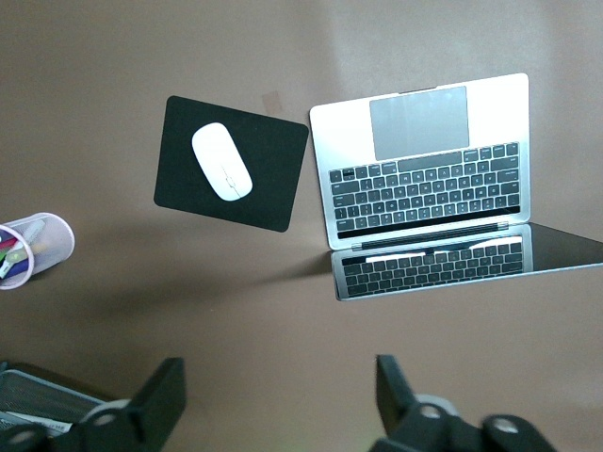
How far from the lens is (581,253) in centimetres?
38.2

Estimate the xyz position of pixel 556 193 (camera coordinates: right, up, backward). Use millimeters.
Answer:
(372, 54, -534)

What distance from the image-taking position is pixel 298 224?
0.55m

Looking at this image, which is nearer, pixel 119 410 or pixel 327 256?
pixel 119 410

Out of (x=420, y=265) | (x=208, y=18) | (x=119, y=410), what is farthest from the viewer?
(x=208, y=18)

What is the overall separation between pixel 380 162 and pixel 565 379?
0.48 metres

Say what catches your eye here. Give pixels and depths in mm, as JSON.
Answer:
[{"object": "laptop", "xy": [426, 188], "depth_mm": 531}]

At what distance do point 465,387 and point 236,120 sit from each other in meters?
0.57

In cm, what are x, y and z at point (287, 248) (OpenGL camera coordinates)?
(-2.5, -2.8, -56.1)

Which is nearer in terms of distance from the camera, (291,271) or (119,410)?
(119,410)

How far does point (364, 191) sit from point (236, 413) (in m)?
0.44

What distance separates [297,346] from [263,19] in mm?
489

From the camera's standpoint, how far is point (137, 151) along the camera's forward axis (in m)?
0.53

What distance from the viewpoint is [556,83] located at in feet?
1.64

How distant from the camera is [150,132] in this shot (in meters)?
0.53

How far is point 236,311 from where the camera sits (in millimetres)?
586

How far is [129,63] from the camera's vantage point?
1.652 feet

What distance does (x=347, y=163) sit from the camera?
1.719 ft
